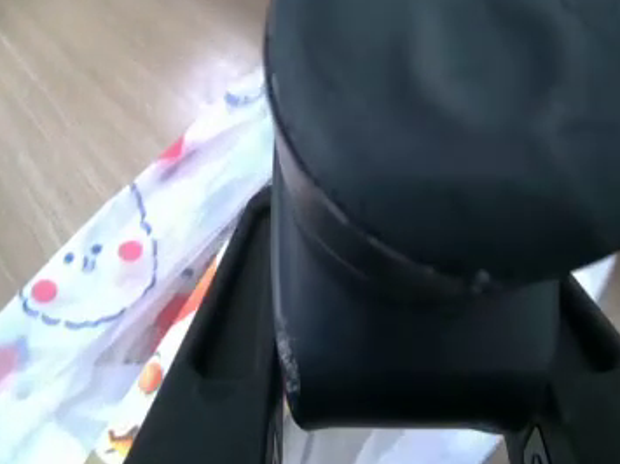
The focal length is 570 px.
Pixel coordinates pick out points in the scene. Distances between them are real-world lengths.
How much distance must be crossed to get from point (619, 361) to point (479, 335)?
0.096 ft

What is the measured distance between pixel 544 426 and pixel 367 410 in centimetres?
2.7

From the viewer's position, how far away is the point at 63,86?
0.456 meters

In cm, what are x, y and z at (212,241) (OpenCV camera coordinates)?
(-5.2, 0.5, 31.0)

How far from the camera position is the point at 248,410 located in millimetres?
77

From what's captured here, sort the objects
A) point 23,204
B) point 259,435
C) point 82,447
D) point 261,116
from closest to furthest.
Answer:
point 259,435 → point 82,447 → point 261,116 → point 23,204

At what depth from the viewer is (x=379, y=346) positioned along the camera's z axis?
6.9 centimetres

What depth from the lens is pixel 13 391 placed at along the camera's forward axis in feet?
0.896

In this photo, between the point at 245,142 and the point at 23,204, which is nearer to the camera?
the point at 245,142

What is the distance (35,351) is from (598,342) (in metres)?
0.263

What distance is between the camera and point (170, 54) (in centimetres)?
43.7

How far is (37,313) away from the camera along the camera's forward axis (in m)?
0.276

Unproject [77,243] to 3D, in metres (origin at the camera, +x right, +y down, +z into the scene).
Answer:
(-0.115, 0.005, 0.286)

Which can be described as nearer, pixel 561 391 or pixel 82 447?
pixel 561 391

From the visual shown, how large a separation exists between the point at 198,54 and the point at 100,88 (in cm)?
8.2

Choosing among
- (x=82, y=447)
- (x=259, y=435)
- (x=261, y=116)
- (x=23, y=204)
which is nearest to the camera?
(x=259, y=435)

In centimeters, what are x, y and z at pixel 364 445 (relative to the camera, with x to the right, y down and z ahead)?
(2.4, 9.4, 25.0)

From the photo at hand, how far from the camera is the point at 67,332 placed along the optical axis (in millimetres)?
280

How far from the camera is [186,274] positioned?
302 millimetres

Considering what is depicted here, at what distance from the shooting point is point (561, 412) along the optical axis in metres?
0.076

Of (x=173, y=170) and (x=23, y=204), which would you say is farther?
(x=23, y=204)

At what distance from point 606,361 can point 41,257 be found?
37.2 cm
